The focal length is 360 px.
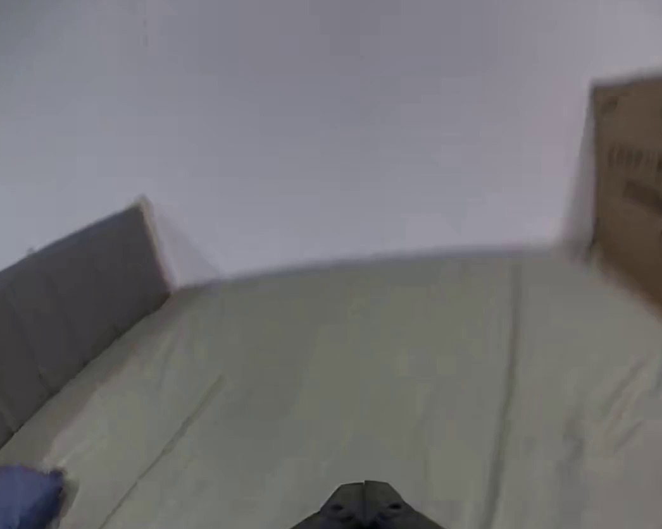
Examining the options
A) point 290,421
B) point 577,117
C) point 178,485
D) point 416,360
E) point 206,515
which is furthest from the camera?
point 577,117

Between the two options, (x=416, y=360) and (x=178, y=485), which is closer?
(x=178, y=485)

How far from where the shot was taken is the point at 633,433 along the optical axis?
31.4 centimetres

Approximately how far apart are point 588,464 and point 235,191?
1.182 metres

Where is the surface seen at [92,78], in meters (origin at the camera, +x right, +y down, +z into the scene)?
(-0.946, -0.791, 1.141)

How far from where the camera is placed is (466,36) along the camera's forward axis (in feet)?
2.810

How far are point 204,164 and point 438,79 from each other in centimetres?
78.1

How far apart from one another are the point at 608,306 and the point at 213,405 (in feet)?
2.660

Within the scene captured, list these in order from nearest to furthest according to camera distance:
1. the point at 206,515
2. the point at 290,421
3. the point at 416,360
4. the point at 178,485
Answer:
1. the point at 206,515
2. the point at 178,485
3. the point at 290,421
4. the point at 416,360

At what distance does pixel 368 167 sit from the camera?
3.488ft

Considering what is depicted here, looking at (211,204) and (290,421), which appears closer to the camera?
(290,421)

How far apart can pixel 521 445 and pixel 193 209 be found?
1220mm

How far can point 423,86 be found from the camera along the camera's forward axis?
0.944 meters

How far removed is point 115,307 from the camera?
3.390 feet

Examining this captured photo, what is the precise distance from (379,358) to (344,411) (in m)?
0.139

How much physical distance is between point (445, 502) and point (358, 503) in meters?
0.324

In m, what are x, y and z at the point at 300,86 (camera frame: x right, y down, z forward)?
(-0.096, -0.544, 1.021)

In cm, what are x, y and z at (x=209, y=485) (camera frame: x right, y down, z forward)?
(-17.0, 28.5, 40.1)

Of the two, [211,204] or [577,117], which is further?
[211,204]

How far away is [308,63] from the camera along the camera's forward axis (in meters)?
0.990

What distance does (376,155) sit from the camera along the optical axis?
1.045 meters

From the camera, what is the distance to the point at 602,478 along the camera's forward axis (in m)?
0.276

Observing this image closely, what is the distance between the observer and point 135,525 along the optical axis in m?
0.342
